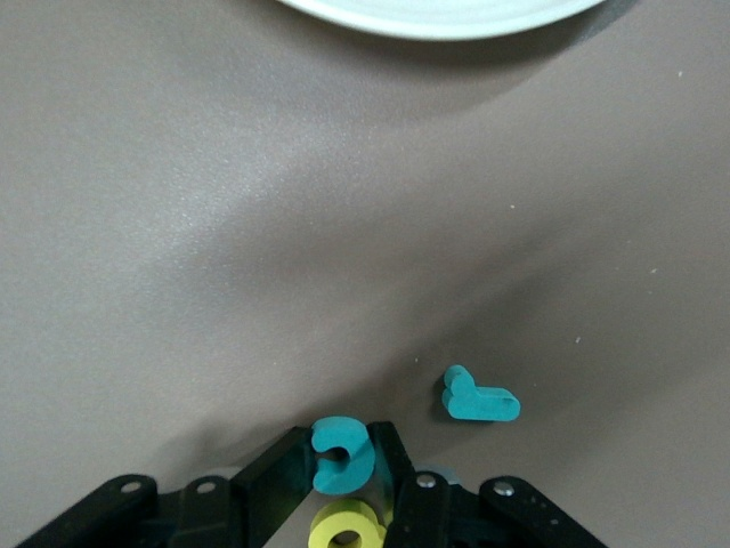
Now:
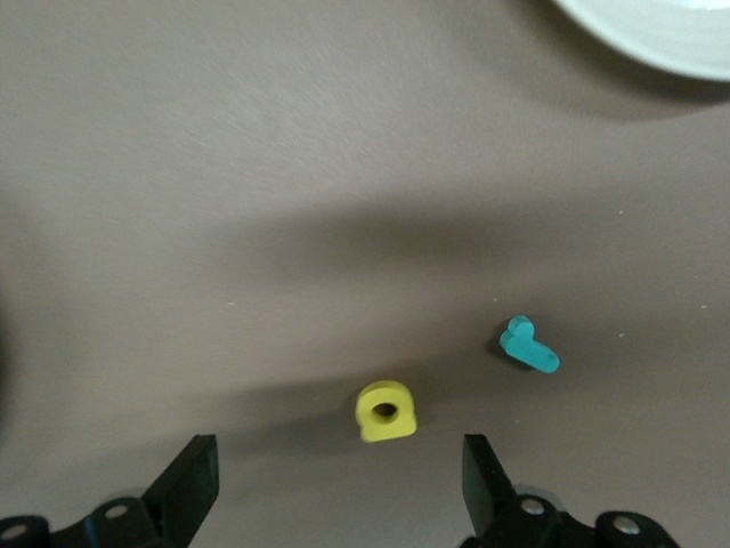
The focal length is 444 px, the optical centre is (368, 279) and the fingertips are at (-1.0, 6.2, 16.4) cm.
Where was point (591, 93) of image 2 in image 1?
[418, 93]
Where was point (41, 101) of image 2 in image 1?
out of view
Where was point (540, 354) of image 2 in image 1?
[493, 403]
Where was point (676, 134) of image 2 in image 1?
[532, 98]
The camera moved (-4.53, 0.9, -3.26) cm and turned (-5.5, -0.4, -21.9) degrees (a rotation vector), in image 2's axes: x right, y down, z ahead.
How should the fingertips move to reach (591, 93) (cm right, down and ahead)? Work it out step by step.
Match in image 1: (418, 93)
Lens distortion: small
Without the rotation = (418, 93) rotated by (5.5, 0.4, 21.9) degrees = (500, 76)
Shift in x = 500 − 591 = -91 px
Pixels from centre = 500 − 368 = 132 px
Depth = (focal length × move right − pixels from centre × move ahead) ÷ shift = (444 × (-4.53) − 132 × (-3.26)) ÷ (-91) = (-2011.32 − (-430.32)) ÷ (-91) = -1581 ÷ (-91) = 17.4 cm
Right of the camera = (x − centre x) × depth ÷ focal length = (591 − 368) × 17.4 ÷ 444 = 8.7 cm
Down from the camera = (y − centre y) × depth ÷ focal length = (93 − 279) × 17.4 ÷ 444 = -7.3 cm
From the fingertips = (right, down, depth) − fingertips = (8.7, -7.3, 17.4) − (-1.0, 6.2, 16.4) = (9.7, -13.5, 1.0) cm
Would closing now pinch that exact spot? no
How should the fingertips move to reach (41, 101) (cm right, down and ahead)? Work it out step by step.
Match in image 1: out of view, so can't triangulate
Depth ≈ 16.7 cm
Right of the camera ≈ -12.5 cm
Down from the camera ≈ -6.8 cm
From the fingertips = (right, down, depth) − fingertips = (-12.5, -6.8, 16.7) − (-1.0, 6.2, 16.4) = (-11.5, -13.0, 0.3) cm
Would closing now pinch that exact spot? no
